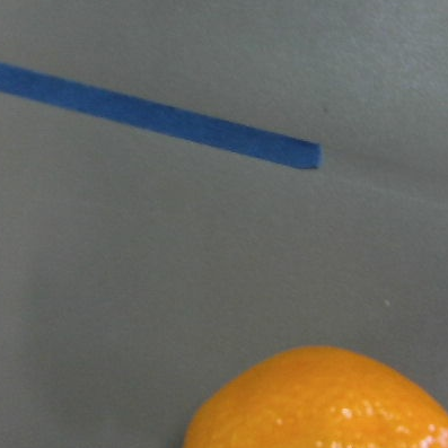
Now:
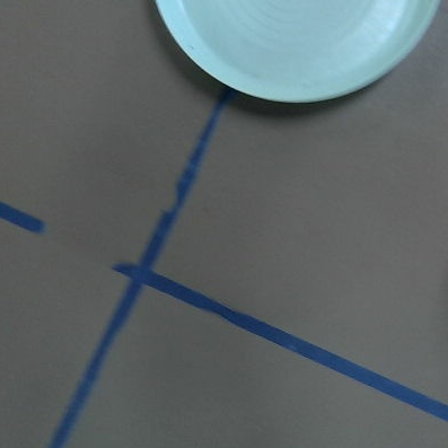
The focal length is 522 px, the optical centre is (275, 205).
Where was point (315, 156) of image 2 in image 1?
out of view
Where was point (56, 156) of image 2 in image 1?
[319, 21]
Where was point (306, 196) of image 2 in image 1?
out of view
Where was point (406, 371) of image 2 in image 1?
out of view
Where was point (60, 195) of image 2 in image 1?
[340, 92]
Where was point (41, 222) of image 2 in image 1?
[311, 146]
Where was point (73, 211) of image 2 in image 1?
[372, 117]
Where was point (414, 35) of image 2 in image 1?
out of view
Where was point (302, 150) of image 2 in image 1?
out of view
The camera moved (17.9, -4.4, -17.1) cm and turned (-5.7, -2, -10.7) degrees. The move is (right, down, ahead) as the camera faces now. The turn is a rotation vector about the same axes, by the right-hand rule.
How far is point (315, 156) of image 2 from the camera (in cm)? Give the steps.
Match in image 1: out of view, so can't triangulate
Estimated depth ≈ 34.5 cm
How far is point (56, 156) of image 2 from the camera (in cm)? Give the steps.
Match in image 1: (319, 21)
Lens distortion: small
Without the rotation = (319, 21) rotated by (5.7, 2, 10.7) degrees = (379, -27)
Disparity in x = 379 - 56 = 323 px
Pixels from centre = 379 - 275 = 104 px
Depth = (focal length × move right - pixels from centre × move ahead) / disparity = (522 × 17.9 - 104 × (-17.1)) / 323 = (9343.8 - (-1778.4)) / 323 = 11122.2 / 323 = 34.4 cm
